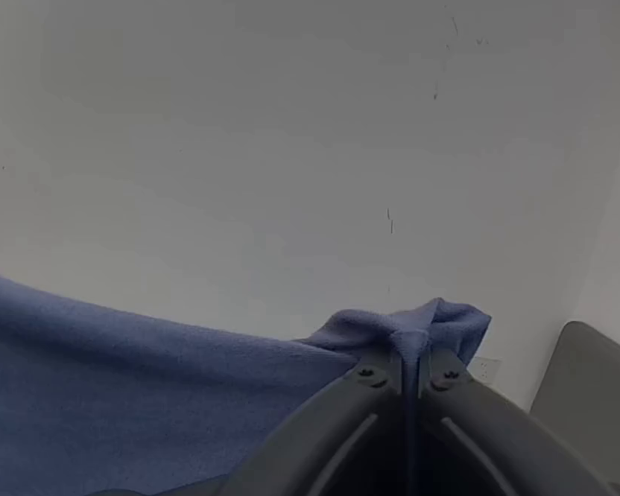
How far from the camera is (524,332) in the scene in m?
1.247

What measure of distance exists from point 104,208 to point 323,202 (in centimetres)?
71.5

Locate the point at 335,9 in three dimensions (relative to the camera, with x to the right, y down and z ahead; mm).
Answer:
(52, -704, 1128)

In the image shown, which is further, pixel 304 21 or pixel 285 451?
pixel 304 21

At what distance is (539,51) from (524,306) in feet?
2.725

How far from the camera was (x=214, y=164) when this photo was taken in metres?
1.242

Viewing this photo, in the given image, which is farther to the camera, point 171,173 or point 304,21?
point 171,173

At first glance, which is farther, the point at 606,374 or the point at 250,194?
the point at 250,194

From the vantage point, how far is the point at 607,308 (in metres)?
1.047

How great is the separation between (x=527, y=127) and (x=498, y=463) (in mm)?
1299

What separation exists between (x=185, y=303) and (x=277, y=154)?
0.550m

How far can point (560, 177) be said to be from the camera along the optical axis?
114.7 cm

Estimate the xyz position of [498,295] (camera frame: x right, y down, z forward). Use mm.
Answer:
(578, 163, 1233)

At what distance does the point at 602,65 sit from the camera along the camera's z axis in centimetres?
106.5

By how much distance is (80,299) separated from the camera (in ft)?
4.500

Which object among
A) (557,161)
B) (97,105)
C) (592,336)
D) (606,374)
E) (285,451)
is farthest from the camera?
(97,105)

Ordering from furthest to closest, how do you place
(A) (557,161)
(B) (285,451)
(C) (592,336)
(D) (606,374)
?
(A) (557,161)
(C) (592,336)
(D) (606,374)
(B) (285,451)

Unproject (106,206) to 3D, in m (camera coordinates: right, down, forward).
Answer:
(-0.665, -0.109, 1.302)

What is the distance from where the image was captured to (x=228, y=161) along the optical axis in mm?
1237

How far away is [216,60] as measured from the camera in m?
1.188

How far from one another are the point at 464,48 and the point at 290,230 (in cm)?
76.2

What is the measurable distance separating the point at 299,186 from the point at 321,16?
513 mm

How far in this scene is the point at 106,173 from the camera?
1283 mm
